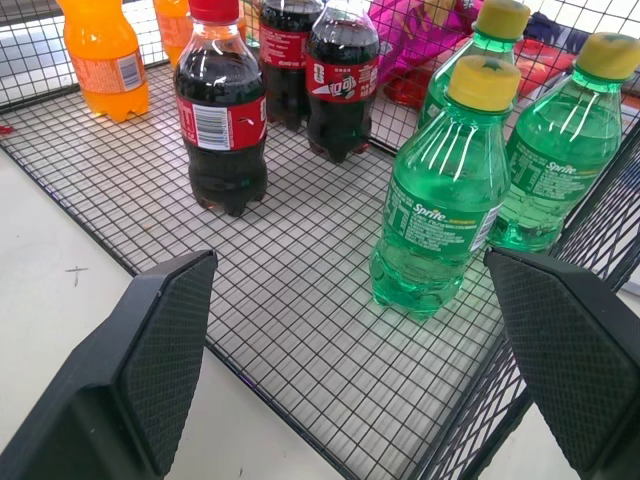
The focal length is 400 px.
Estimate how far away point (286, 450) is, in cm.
21.2
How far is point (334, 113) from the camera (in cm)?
35.4
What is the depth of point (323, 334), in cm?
26.3
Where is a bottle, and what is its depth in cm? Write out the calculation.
Location: (565, 139)
Endpoints: (522, 112), (603, 167)
Span in the image = √((603 − 522)² + (167 − 112)²) = 98 px
Real span ≈ 6.1 cm
Distance = focal length × real span ÷ span in the image = 400 × 6.1 ÷ 98 = 24.9 cm
